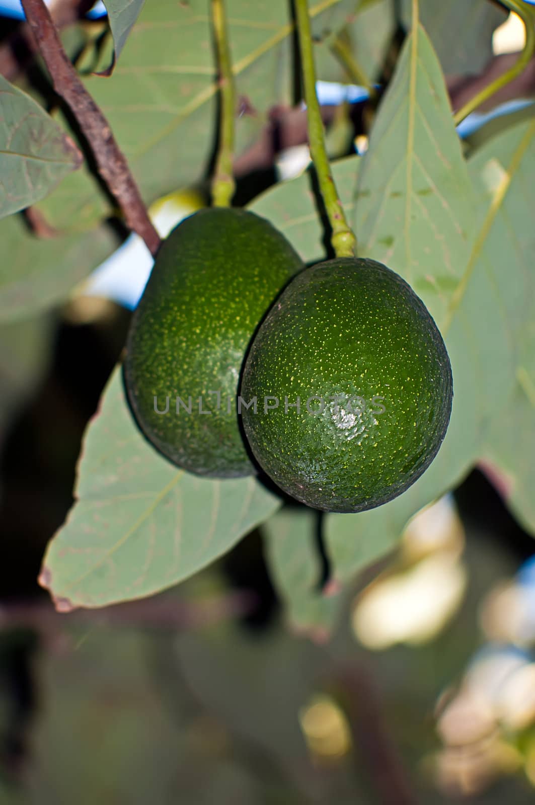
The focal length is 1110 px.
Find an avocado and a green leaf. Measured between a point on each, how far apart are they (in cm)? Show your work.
Avocado: pixel (204, 336), depth ~ 39.5 cm
Green leaf: pixel (415, 181), depth ~ 40.4 cm
Offset in the image plane ~ 9.6 cm
Depth offset = 40.4 - 39.5 = 0.9 cm
Straight-line distance = sqrt(offset in the image plane**2 + depth offset**2) = sqrt(9.6**2 + 0.9**2) = 9.6 cm
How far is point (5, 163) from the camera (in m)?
0.367
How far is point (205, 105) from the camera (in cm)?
49.3
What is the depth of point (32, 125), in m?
0.377
